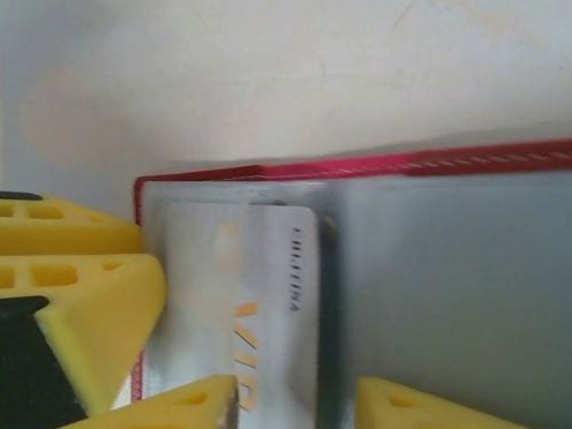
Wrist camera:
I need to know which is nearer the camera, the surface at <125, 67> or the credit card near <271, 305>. The credit card near <271, 305>
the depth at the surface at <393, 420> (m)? 0.070 metres
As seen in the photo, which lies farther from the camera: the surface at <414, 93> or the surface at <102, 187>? The surface at <102, 187>
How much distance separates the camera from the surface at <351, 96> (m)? 0.102 metres
